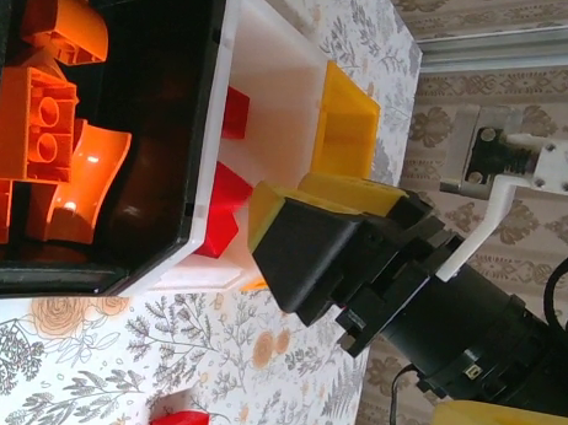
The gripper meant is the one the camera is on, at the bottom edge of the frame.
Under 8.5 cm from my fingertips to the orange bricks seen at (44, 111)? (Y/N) N
